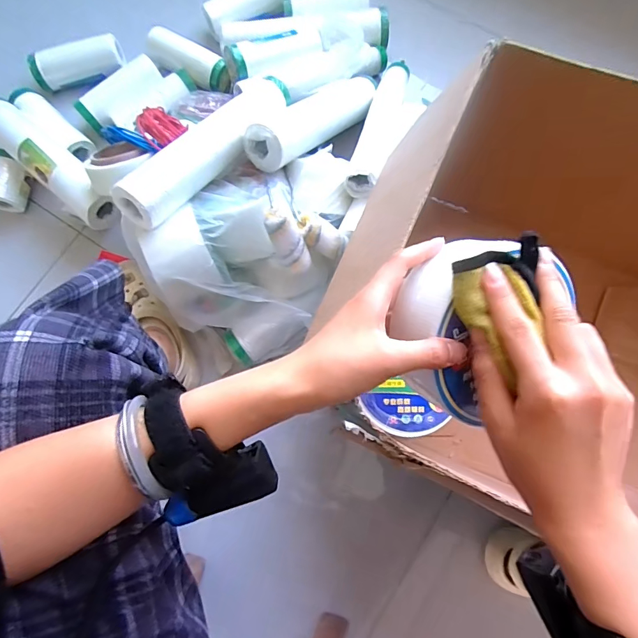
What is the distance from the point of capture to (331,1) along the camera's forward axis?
840 millimetres

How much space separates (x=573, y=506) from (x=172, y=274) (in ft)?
1.660

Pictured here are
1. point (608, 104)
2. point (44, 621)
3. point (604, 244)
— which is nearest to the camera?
point (44, 621)

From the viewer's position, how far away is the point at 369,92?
75.6 cm

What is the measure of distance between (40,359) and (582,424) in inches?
12.71

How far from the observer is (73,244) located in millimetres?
786

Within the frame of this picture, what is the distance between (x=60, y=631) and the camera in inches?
10.28

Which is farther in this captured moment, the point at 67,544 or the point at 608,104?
the point at 608,104

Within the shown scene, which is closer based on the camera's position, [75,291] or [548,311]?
[548,311]

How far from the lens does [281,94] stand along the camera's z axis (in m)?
0.677

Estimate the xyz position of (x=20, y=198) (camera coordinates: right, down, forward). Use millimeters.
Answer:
(-563, -228, 789)

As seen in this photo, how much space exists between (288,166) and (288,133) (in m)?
0.057

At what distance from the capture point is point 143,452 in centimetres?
22.9

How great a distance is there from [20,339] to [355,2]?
2.931ft

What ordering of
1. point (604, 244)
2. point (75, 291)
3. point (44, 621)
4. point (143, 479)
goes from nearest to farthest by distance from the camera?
point (143, 479) → point (44, 621) → point (75, 291) → point (604, 244)

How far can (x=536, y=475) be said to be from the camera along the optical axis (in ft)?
0.738

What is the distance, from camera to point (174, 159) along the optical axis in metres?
0.557

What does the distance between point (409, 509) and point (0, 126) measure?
0.959 metres

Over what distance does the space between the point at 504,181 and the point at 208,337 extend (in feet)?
1.961

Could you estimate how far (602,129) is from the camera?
2.187 feet

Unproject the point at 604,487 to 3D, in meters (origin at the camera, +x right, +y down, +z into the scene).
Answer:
(0.150, 0.089, 0.219)

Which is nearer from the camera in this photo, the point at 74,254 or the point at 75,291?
the point at 75,291

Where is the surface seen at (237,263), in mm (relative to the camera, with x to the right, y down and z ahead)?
(-119, -82, 612)
